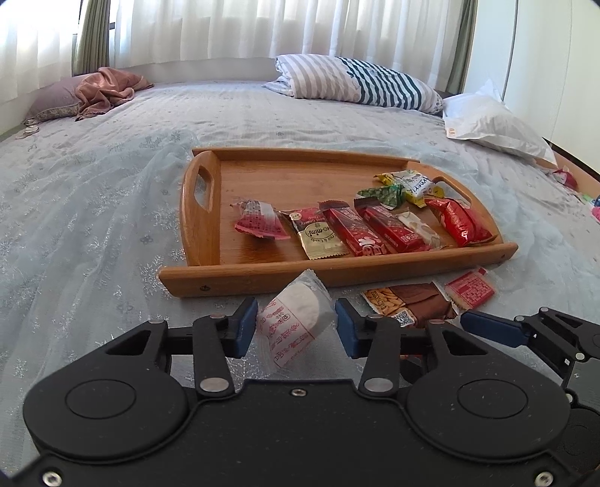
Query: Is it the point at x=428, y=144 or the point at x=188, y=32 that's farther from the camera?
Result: point at x=188, y=32
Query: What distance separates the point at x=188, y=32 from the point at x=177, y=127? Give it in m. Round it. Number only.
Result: 1.13
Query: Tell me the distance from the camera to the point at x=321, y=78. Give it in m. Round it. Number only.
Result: 1.04
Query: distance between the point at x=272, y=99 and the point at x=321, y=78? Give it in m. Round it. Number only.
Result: 0.27
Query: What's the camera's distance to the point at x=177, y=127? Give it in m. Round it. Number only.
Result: 0.55
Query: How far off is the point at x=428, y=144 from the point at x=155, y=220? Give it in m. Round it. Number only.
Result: 0.74
